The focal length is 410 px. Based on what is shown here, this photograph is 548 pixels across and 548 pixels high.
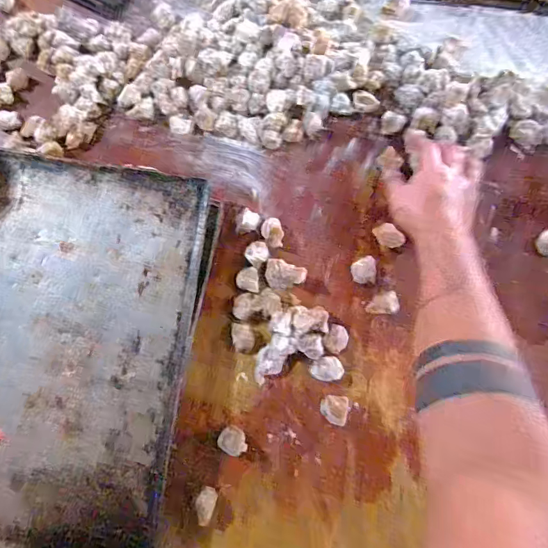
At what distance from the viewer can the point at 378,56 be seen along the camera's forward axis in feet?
1.963

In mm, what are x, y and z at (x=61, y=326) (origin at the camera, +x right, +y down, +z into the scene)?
(-271, 65, 492)

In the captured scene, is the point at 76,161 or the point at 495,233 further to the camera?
the point at 495,233

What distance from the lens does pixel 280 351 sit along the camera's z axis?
1.772 ft

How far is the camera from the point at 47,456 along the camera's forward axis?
460mm

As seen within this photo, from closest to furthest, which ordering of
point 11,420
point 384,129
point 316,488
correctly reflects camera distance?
point 11,420 → point 316,488 → point 384,129

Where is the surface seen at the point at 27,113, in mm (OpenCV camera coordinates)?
(-373, -242, 543)

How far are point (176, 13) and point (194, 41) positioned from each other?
0.072 metres

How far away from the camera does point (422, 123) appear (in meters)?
0.599

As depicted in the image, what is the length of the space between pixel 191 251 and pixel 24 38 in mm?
435

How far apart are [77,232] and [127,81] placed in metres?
0.247

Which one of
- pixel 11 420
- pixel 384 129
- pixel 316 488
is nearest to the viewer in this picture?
pixel 11 420

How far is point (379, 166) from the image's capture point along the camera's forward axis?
0.589m

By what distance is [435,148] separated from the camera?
54.5 centimetres

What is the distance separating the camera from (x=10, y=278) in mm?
487

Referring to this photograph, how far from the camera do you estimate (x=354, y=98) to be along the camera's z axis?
59.4cm

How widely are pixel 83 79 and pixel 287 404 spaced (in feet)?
1.737

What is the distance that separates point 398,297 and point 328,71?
0.330 m

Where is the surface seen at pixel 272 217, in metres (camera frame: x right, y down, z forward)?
(-0.007, -0.080, 0.560)

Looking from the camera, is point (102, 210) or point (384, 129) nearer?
point (102, 210)

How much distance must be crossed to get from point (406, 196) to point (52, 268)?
0.463 m

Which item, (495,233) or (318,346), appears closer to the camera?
(318,346)

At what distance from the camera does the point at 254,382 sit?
54.1cm
